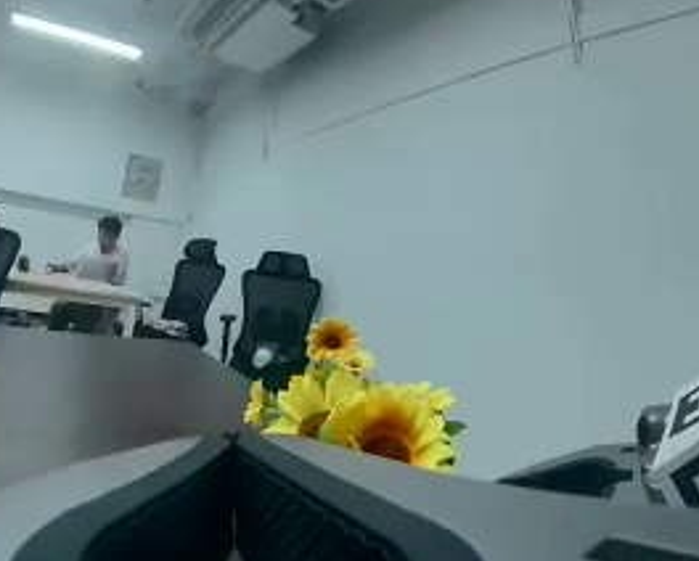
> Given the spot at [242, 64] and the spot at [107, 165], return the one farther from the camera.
The spot at [107, 165].
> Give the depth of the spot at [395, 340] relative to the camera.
7.6 feet.
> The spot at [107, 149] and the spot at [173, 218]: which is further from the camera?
The spot at [173, 218].
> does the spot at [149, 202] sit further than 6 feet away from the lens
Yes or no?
Yes.
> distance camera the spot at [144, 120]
13.8 feet.
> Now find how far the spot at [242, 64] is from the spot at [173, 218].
7.3 feet.
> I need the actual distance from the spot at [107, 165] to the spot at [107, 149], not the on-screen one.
0.6 feet.
